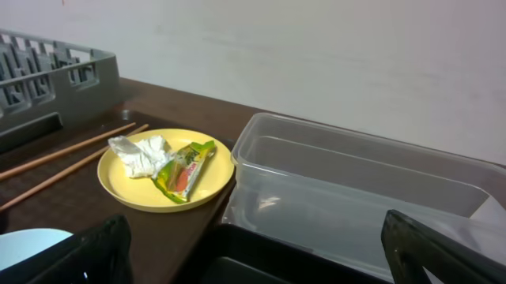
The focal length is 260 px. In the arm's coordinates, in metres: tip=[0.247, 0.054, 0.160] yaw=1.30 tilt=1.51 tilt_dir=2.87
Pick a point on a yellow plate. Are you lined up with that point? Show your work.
Yellow plate: at (136, 192)
Where the gripper would land if it went straight down: below the image
Gap right in the image ≈ -0.135 m
Gap up in the image ≈ 0.191 m
Image right, in the arm's axes = (cos(yaw), sin(yaw)) = (cos(1.30), sin(1.30)) = (0.267, 0.964)
Image up, in the arm's axes = (-sin(yaw), cos(yaw)) = (-0.964, 0.267)
Move = gap right · image right + gap up · image up = -0.135 · (0.267, 0.964) + 0.191 · (-0.964, 0.267) = (-0.220, -0.079) m
Target = tip + move = (0.247, 0.054) + (-0.220, -0.079) = (0.027, -0.025) m
Distance to move = √((-0.220)² + (-0.079)²) = 0.234 m
Lined up (within 0.02 m)? 0.234 ≥ 0.02, so no
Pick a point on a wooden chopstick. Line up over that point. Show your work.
Wooden chopstick: at (96, 155)
Where the gripper would land if it went straight down: below the image
Gap right in the image ≈ -0.223 m
Gap up in the image ≈ 0.261 m
Image right, in the arm's axes = (cos(yaw), sin(yaw)) = (cos(1.30), sin(1.30)) = (0.267, 0.964)
Image up, in the arm's axes = (-sin(yaw), cos(yaw)) = (-0.964, 0.267)
Move = gap right · image right + gap up · image up = -0.223 · (0.267, 0.964) + 0.261 · (-0.964, 0.267) = (-0.311, -0.145) m
Target = tip + move = (0.247, 0.054) + (-0.311, -0.145) = (-0.064, -0.091) m
Distance to move = √((-0.311)² + (-0.145)²) = 0.343 m
Already lined up (within 0.02 m)? 0.343 ≥ 0.02, so no
